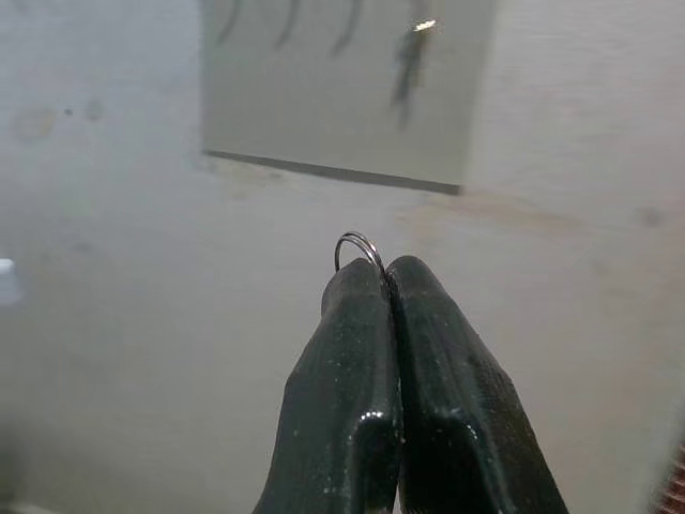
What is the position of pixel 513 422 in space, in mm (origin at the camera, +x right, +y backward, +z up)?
(23, -59, -23)

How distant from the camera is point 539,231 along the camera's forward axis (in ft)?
1.411

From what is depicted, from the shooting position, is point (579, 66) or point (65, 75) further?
point (65, 75)

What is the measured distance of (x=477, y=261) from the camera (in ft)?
1.497

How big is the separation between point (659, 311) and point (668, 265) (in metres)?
0.048

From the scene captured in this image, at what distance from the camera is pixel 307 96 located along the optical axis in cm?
44.4

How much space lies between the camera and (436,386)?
61mm

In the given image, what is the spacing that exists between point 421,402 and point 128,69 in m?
0.559

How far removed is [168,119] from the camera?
19.85 inches

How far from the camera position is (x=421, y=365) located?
6.4 cm

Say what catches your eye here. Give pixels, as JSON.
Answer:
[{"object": "thin metal ring", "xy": [360, 250]}]

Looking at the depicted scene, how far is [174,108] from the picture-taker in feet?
1.633

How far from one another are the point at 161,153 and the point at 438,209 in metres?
0.334

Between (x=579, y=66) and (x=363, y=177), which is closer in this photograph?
(x=579, y=66)

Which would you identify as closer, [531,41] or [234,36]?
[531,41]

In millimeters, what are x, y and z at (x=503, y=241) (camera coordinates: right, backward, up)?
(165, -442, 12)

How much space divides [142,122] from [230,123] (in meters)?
0.120

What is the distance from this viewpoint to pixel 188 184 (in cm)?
52.5
